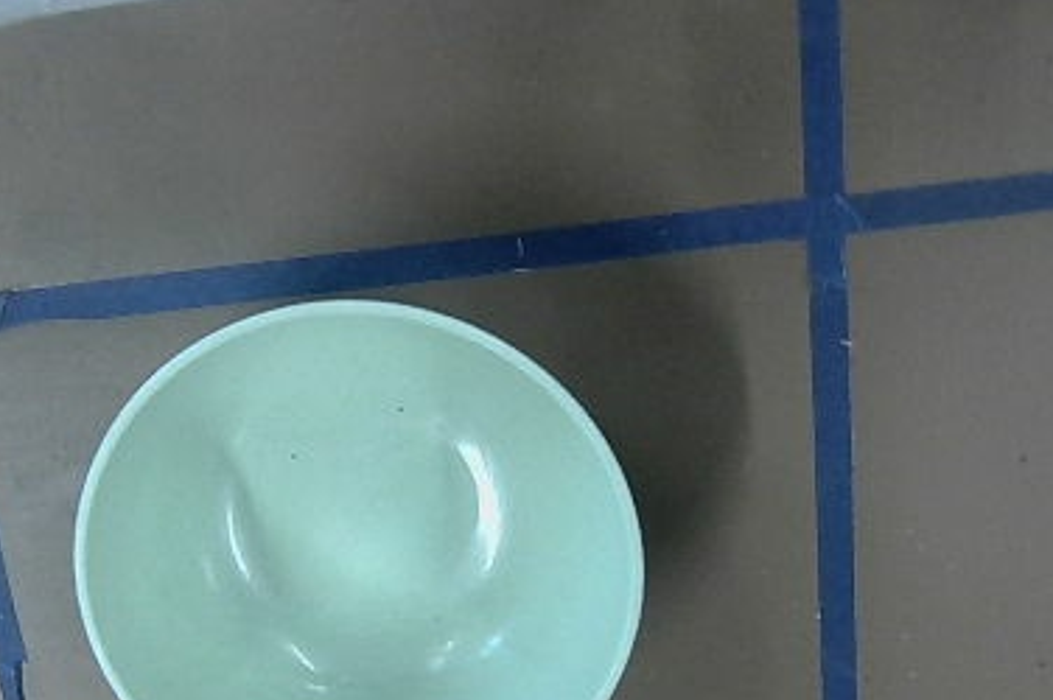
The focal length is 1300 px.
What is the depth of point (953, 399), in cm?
35.0
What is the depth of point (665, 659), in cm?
37.8
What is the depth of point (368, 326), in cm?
31.6
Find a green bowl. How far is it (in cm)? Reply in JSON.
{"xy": [362, 555], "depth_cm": 36.7}
